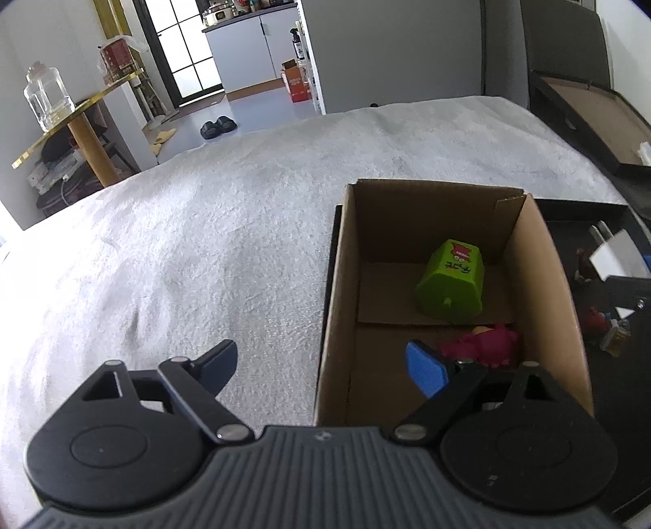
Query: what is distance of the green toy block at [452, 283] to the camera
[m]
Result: Looks like 0.211 m.
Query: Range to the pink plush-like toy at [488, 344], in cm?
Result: I'd say 19.5 cm.
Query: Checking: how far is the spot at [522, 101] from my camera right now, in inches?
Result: 41.8 in, roughly.
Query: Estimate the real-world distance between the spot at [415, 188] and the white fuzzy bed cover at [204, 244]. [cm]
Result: Roughly 28.5 cm in a straight line.
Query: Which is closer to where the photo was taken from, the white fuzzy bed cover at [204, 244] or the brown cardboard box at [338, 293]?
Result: The brown cardboard box is the nearer one.
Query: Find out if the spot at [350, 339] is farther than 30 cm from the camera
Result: No.
